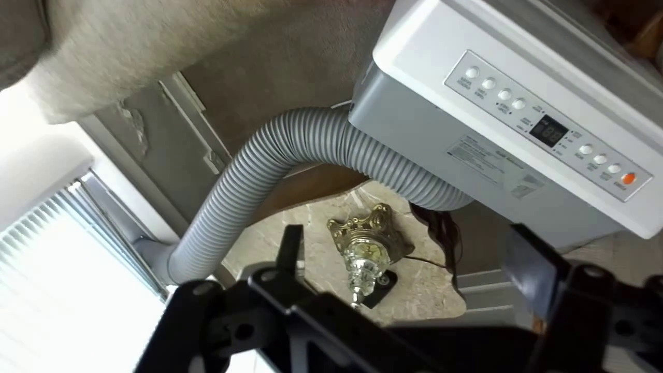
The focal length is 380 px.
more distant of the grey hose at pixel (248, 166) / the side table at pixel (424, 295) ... side table
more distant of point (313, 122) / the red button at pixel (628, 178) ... point (313, 122)
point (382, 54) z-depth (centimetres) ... 47
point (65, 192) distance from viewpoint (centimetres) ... 103
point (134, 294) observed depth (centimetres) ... 114
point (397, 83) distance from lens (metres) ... 0.50
